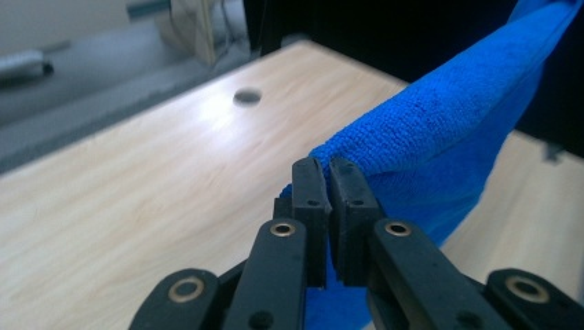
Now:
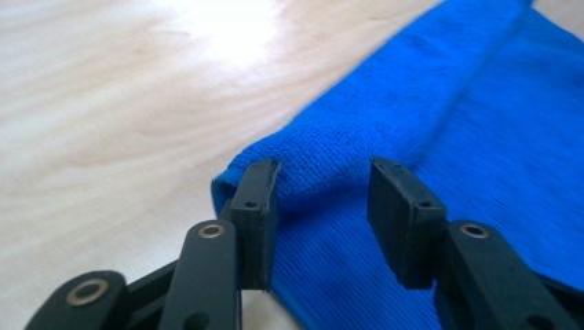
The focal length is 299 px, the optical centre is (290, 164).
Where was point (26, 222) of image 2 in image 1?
[93, 313]
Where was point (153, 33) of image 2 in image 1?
[143, 209]
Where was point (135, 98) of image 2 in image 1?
[136, 247]
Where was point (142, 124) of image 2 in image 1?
[140, 260]
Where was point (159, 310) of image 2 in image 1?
on the gripper
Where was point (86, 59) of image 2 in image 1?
[112, 230]
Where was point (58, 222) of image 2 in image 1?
[106, 311]
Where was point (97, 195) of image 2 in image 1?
[121, 297]
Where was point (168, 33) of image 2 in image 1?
[150, 208]
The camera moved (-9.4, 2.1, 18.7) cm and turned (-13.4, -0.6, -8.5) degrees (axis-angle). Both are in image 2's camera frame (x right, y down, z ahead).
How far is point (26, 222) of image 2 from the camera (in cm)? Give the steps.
Same point in image 1: (93, 313)
Lens distortion: small
Corrected for the turn = (93, 313) rotated by (13.4, 0.6, 8.5) degrees = (98, 206)
Parallax in x = 98 − 26 = 72 px
Pixels from centre = 98 − 290 = -192 px
Depth = (focal length × move right − pixels from centre × move ahead) / parallax = (299 × (-9.4) − (-192) × 18.7) / 72 = (-2810.6 − (-3590.4)) / 72 = 779.8 / 72 = 10.8 cm
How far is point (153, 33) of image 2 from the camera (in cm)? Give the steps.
Same point in image 1: (143, 209)
Lens distortion: small
Corrected for the turn = (143, 209) rotated by (13.4, 0.6, 8.5) degrees = (147, 117)
Parallax in y = 117 − 33 = 84 px
Pixels from centre = 117 − 164 = -47 px
Depth = (focal length × move down − pixels from centre × move ahead) / parallax = (299 × 2.1 − (-47) × 18.7) / 84 = (627.9 − (-878.9)) / 84 = 1506.8 / 84 = 17.9 cm
